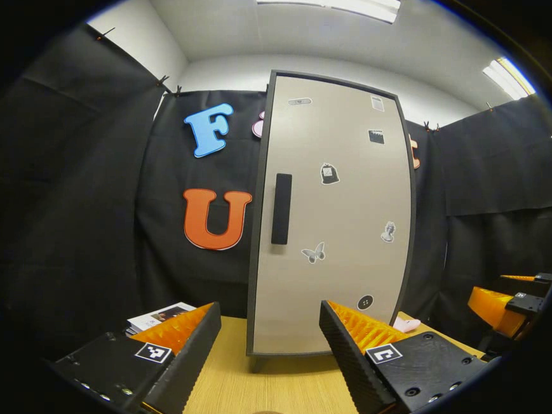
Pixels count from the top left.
Input: Depth estimate for the point at (113, 169), please. Answer in a sentence.
Output: It's roughly 641 mm from the lens.
Input: Depth estimate for the cabinet door seen at (332, 220), please. Answer in a sentence.
Output: It's roughly 393 mm from the lens.
Input: Depth estimate for the point at (193, 206), please. Answer in a sentence.
Output: It's roughly 827 mm from the lens.
Input: Depth estimate for the point at (218, 171), please. Answer in a sentence.
Output: It's roughly 895 mm from the lens.
Input: Depth estimate for the point at (296, 272), please. Answer in a sentence.
Output: It's roughly 377 mm from the lens.
Input: Depth estimate for the point at (408, 138), please. Answer in a sentence.
Output: It's roughly 408 mm from the lens.
